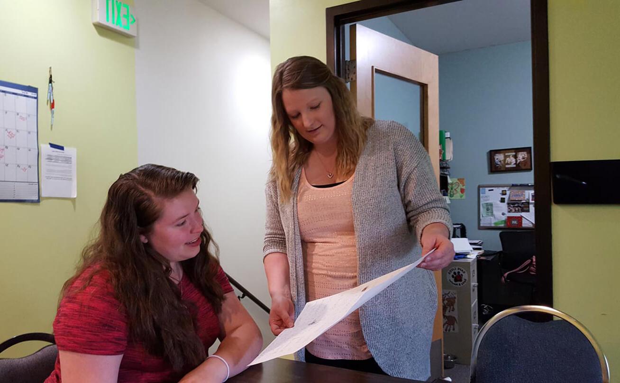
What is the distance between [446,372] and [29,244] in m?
2.78

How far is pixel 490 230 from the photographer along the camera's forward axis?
5145 millimetres

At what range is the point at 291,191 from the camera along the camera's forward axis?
1.44 meters

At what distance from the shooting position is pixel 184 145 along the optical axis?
3342mm

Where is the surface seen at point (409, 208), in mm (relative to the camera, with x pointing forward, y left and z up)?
(1345, -281, -48)

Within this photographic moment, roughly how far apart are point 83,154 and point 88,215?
1.08ft

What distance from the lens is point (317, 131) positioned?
1376 millimetres

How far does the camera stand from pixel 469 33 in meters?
4.75

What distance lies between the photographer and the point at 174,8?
329 cm

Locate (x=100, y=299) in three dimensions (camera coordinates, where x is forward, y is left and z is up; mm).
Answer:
(1027, 452, -233)

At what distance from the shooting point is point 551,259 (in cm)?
187

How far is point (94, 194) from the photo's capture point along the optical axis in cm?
261

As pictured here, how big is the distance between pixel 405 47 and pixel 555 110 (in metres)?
1.12

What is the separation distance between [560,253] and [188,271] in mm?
1434

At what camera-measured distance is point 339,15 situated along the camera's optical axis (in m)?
2.38

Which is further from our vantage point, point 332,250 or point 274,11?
point 274,11

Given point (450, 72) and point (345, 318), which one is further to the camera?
point (450, 72)

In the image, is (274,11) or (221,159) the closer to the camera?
(274,11)

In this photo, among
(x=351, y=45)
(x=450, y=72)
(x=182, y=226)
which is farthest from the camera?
(x=450, y=72)

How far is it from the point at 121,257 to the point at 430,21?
400cm

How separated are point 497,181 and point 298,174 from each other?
4.22 metres

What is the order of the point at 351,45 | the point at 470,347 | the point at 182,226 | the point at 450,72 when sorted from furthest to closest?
the point at 450,72, the point at 470,347, the point at 351,45, the point at 182,226

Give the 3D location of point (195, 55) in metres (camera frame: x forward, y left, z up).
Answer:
(3.48, 0.84, 0.99)
